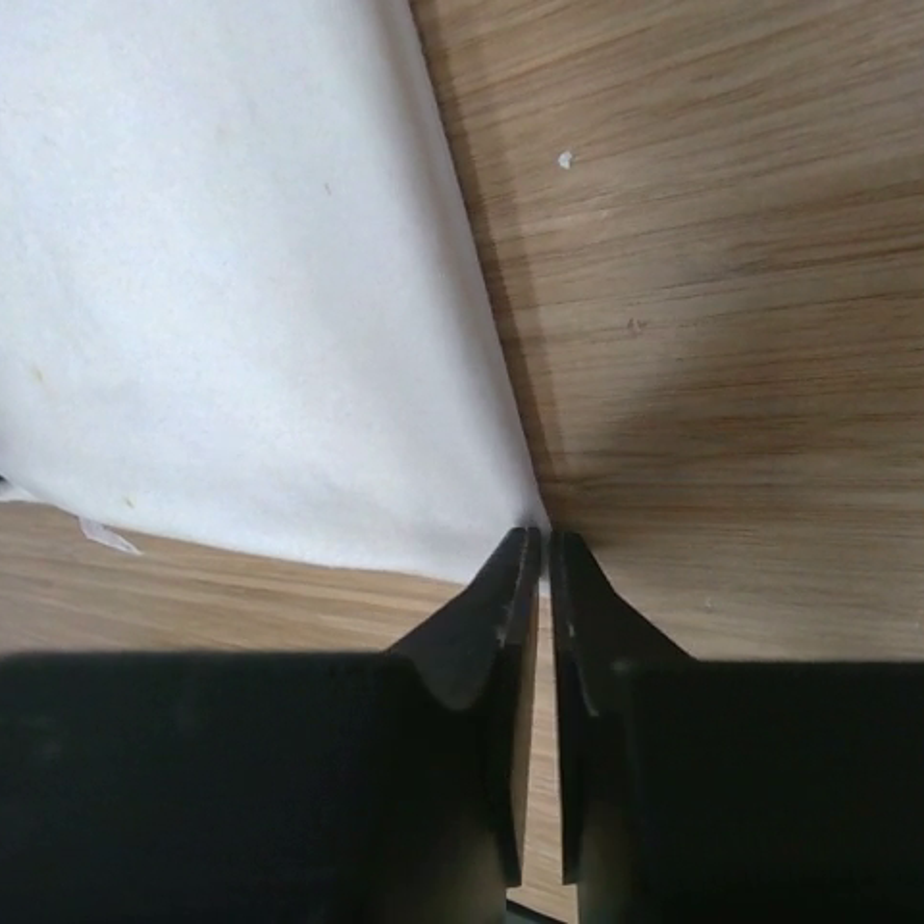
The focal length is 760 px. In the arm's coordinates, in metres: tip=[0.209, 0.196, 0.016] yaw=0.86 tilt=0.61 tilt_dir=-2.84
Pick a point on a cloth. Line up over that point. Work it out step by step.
Cloth: at (216, 335)
Going straight down, the gripper lands at: (547, 545)
Error right in the picture ≈ -0.083 m
Error up in the picture ≈ 0.029 m
Picture right, in the arm's axes = (cos(yaw), sin(yaw)) = (cos(0.86), sin(0.86)) = (0.652, 0.758)
Picture up, in the arm's axes = (-sin(yaw), cos(yaw)) = (-0.758, 0.652)
Move = error right · picture right + error up · picture up = -0.083 · (0.652, 0.758) + 0.029 · (-0.758, 0.652) = (-0.076, -0.044) m
Target = tip + move = (0.209, 0.196) + (-0.076, -0.044) = (0.133, 0.152) m
Distance to move = √((-0.076)² + (-0.044)²) = 0.088 m
Already lined up (within 0.02 m)? 0.088 ≥ 0.02, so no
